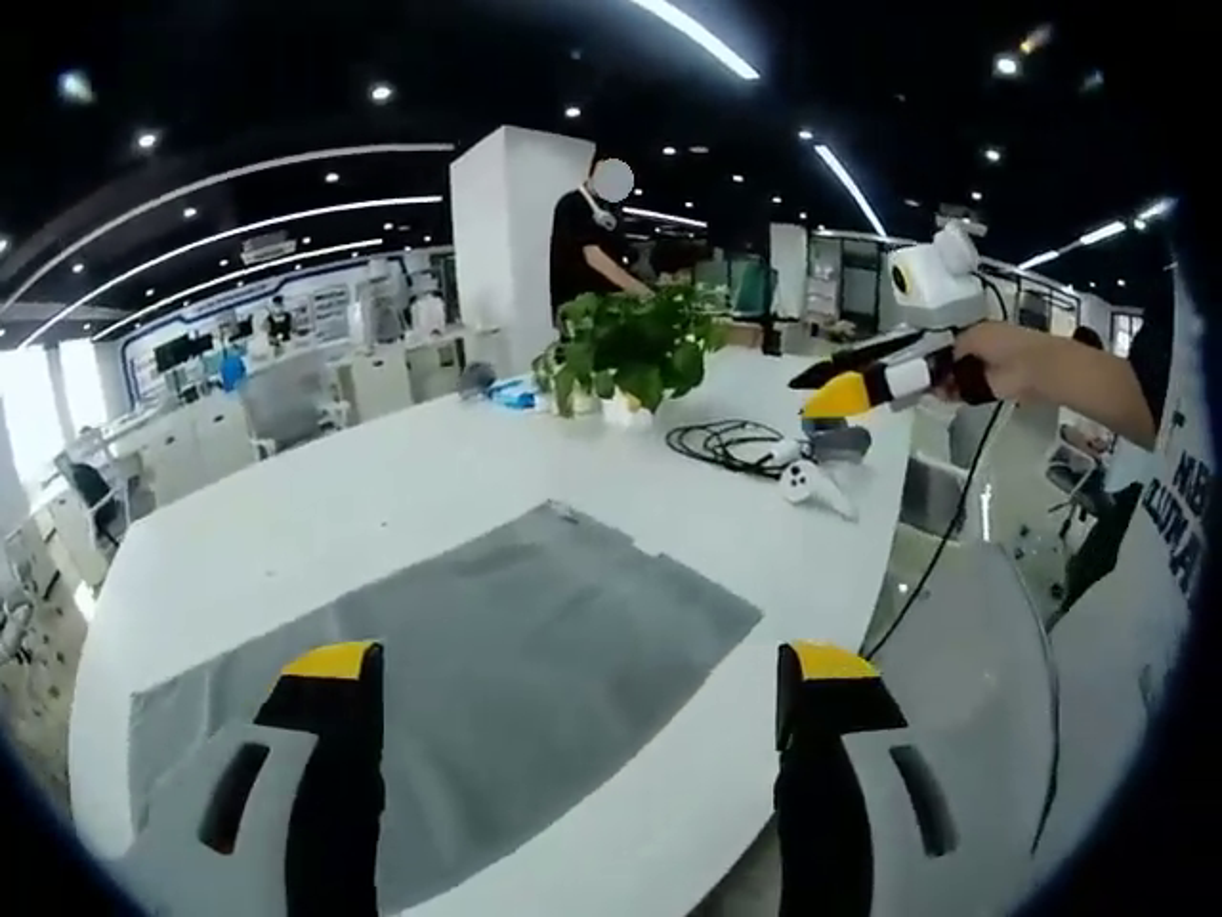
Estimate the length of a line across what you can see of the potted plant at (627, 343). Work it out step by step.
Actual span ~ 23.1 cm
Endpoints: (627, 294), (629, 410)
Span in the image = sqrt((629 - 627)**2 + (410 - 294)**2) = 116 px
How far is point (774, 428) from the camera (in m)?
0.817
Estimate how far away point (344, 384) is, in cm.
237.0
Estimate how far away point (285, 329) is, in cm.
444.4
